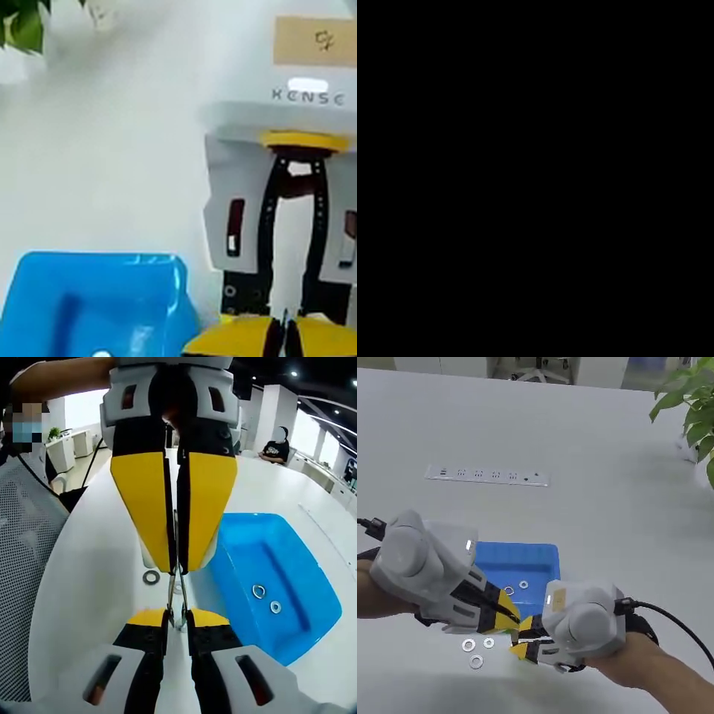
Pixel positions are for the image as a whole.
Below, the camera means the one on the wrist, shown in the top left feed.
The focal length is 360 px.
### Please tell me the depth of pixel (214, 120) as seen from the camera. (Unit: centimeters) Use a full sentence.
From the lens, pixel (214, 120) is about 10.4cm away.

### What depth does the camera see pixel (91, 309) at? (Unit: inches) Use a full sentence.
Pixel (91, 309) has a depth from the camera of 9.9in.

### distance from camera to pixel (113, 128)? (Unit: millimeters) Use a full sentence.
Pixel (113, 128) appears at a camera distance of 424mm.

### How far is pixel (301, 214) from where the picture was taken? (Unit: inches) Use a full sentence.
Pixel (301, 214) sits 10.8in from the camera.

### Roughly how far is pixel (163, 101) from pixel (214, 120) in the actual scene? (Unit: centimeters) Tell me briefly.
Straight-line distance, pixel (163, 101) to pixel (214, 120): 35.2cm.

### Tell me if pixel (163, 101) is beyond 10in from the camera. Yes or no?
Yes.

